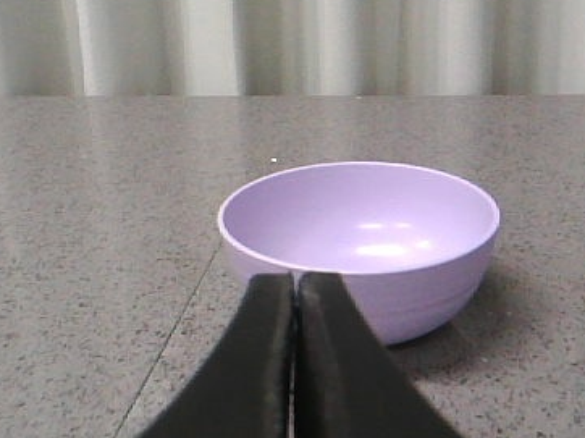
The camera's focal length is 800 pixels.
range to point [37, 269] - 47 centimeters
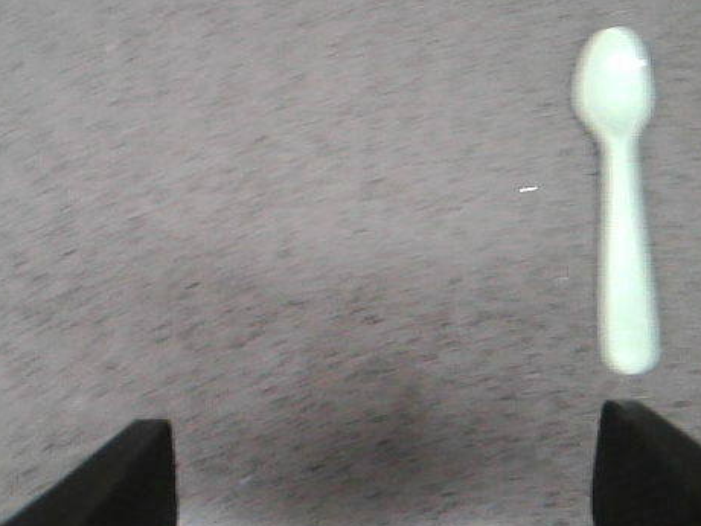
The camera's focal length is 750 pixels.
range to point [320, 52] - 36 centimeters
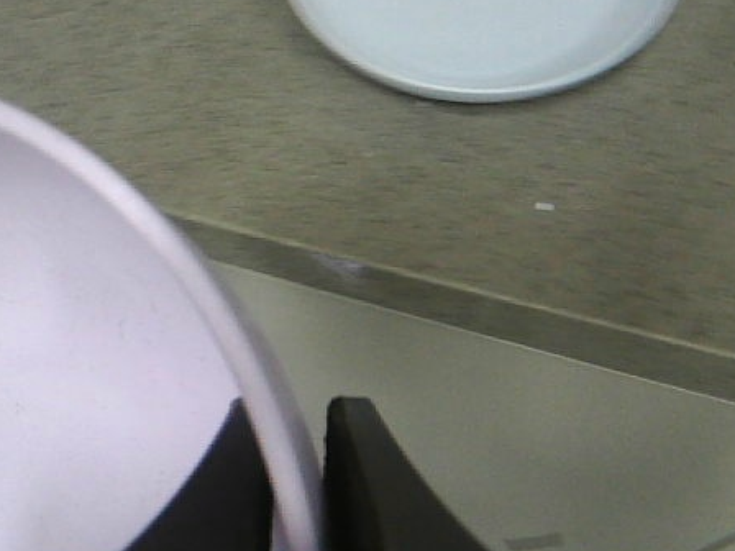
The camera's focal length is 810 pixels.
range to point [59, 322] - 15 centimeters
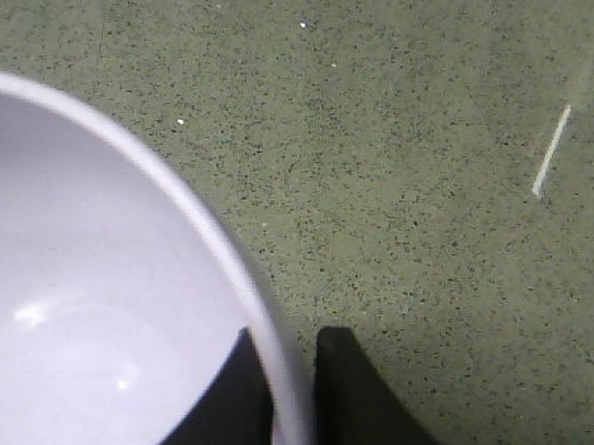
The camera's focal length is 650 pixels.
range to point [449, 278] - 39 centimeters
